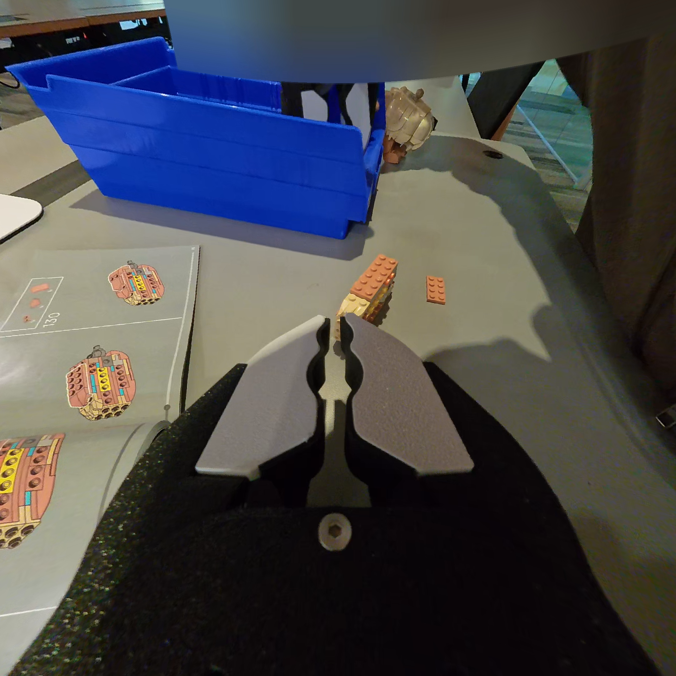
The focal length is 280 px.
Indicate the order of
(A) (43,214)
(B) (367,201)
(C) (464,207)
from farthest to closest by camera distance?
(C) (464,207) → (A) (43,214) → (B) (367,201)

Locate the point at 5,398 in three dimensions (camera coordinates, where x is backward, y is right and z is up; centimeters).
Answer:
(-16.0, -18.7, -3.4)

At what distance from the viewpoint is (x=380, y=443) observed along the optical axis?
69 mm

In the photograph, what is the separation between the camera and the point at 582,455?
0.577ft

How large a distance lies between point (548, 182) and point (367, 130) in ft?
10.500

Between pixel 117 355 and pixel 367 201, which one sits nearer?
pixel 117 355

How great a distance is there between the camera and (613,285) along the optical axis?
255 millimetres

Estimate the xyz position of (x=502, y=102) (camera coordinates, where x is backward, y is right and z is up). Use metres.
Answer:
(-0.770, 0.448, 0.638)

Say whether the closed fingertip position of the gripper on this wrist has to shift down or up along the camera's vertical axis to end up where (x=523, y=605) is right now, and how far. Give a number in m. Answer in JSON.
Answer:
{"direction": "down", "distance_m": 0.049}

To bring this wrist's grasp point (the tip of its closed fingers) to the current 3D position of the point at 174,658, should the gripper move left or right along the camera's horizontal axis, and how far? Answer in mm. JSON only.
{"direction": "left", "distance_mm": 21}

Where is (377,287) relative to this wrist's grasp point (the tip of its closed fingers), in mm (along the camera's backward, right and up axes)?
(-48, 28, 25)

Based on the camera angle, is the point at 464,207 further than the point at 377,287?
Yes

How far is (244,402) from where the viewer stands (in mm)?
81

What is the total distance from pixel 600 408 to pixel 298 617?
9.67 inches

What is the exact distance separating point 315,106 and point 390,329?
0.783 ft

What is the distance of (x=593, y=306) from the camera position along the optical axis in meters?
0.266

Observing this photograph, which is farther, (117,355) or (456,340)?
(456,340)

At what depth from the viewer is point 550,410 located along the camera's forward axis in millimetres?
193

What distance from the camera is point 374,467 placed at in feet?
0.229

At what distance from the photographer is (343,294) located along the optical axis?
0.247 m

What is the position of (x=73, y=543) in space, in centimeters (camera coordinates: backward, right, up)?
(-10.0, -9.3, -7.2)

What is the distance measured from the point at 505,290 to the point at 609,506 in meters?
0.176

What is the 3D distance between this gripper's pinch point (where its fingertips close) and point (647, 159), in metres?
0.260

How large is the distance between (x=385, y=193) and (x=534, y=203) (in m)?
0.209

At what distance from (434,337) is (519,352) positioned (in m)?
0.068

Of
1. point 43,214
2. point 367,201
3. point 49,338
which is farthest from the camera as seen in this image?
point 43,214

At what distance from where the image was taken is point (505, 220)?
1.156ft
